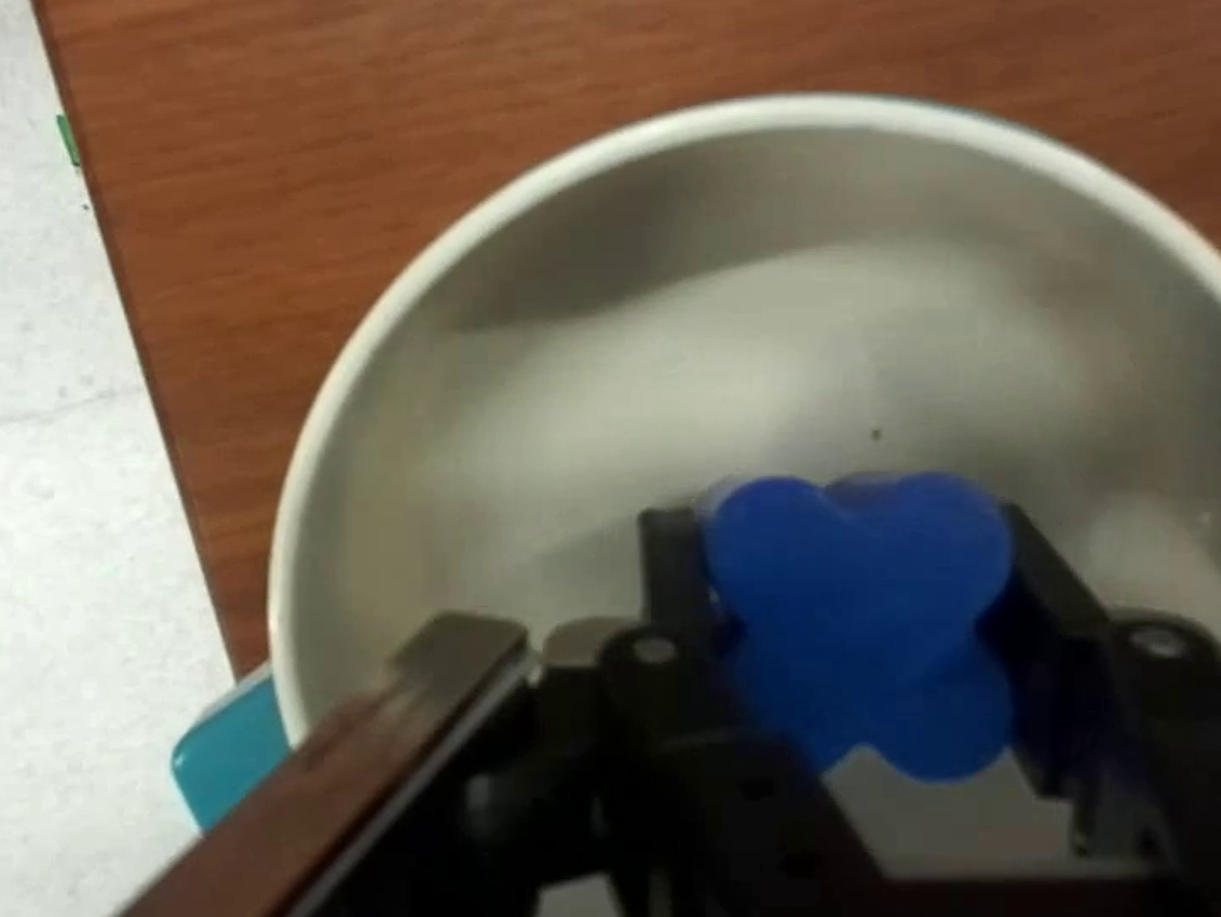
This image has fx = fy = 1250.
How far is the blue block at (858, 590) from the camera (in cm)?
15.2
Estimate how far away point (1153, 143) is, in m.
0.185
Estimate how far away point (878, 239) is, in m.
0.167
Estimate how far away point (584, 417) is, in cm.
18.6
